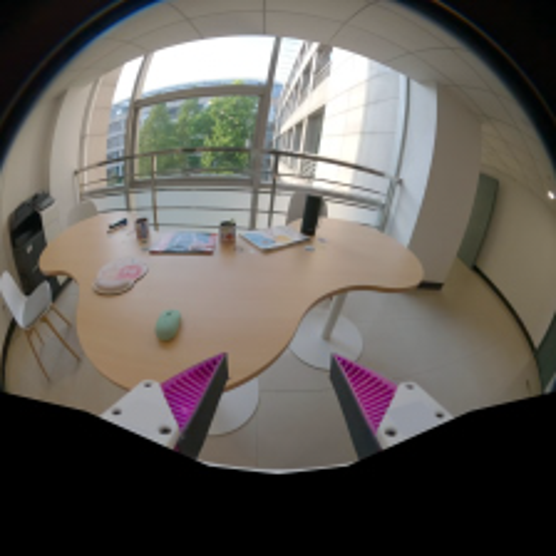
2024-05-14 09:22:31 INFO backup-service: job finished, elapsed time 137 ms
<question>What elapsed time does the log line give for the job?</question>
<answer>137 ms</answer>
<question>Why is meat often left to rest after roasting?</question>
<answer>Resting lets the juices settle back through the meat, so less is lost when it is cut.</answer>
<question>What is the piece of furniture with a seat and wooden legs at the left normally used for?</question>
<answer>Sitting on</answer>
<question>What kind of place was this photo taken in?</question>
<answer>An office or meeting room</answer>
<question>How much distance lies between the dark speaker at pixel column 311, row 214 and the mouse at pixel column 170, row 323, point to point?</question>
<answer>0.84 metres</answer>
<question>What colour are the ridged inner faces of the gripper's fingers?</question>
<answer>Bright magenta</answer>
